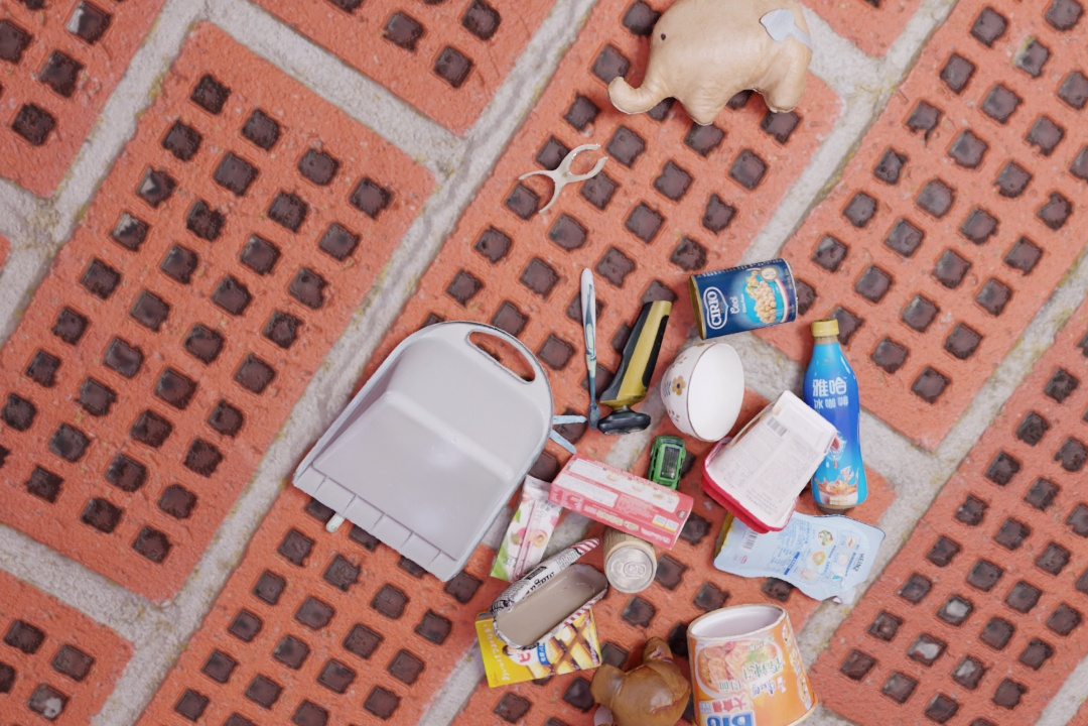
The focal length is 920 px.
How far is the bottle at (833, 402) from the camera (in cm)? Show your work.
Edge pixels: (823, 319), (841, 513)
Real span ≈ 22.7 cm
Apparent span = sqrt((841 - 823)^2 + (513 - 319)^2) = 195 px
Distance from the camera = focal length * real span / apparent span = 920 * 22.7 / 195 = 107.1 cm
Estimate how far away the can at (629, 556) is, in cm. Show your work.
Edge pixels: (628, 534), (628, 593)
Real span ≈ 6.8 cm
Apparent span = 593 - 534 = 59 px
Distance from the camera = focal length * real span / apparent span = 920 * 6.8 / 59 = 106.0 cm
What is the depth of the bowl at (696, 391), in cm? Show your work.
Edge pixels: (702, 343), (702, 441)
Real span ≈ 11.2 cm
Apparent span = 441 - 343 = 98 px
Distance from the camera = focal length * real span / apparent span = 920 * 11.2 / 98 = 105.1 cm
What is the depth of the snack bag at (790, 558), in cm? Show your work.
Edge pixels: (723, 525), (870, 570)
Real span ≈ 18.5 cm
Apparent span = sqrt((870 - 723)^2 + (570 - 525)^2) = 154 px
Distance from the camera = focal length * real span / apparent span = 920 * 18.5 / 154 = 110.5 cm
